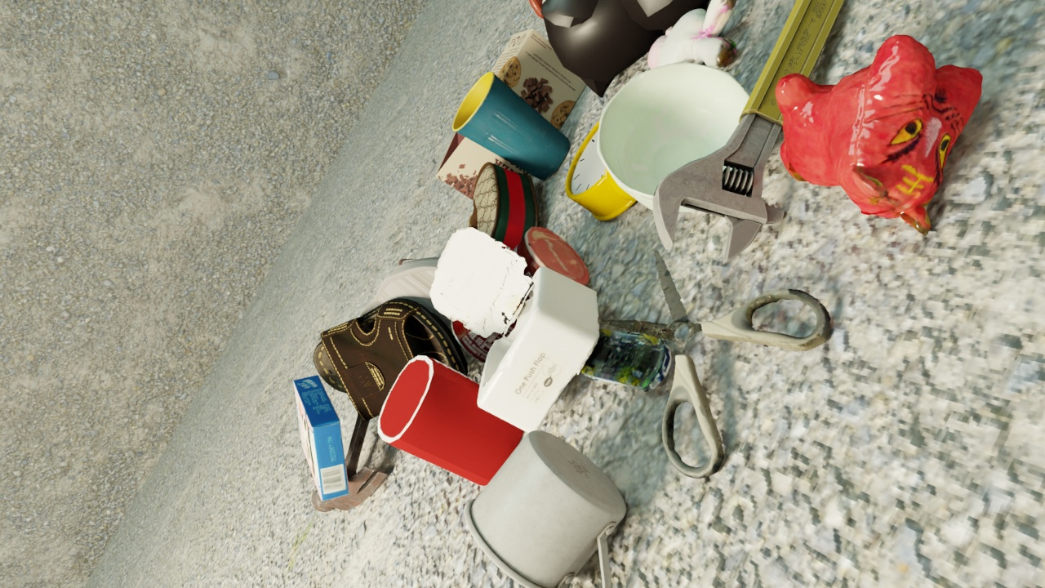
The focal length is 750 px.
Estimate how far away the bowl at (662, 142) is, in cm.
57.4
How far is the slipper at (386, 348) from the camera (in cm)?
80.5
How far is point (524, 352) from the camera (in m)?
0.562
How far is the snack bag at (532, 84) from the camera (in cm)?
93.5
